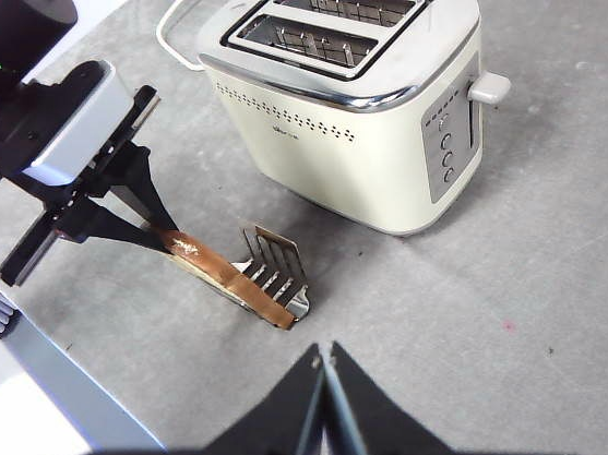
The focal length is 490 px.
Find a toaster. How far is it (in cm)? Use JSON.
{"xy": [350, 108], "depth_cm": 36.0}
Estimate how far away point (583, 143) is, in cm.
50.6
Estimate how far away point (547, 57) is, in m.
0.59
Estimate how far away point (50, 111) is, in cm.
27.3
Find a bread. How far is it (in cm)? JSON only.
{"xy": [229, 282], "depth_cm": 38.9}
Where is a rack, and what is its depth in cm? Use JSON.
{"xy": [279, 268], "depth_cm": 51.3}
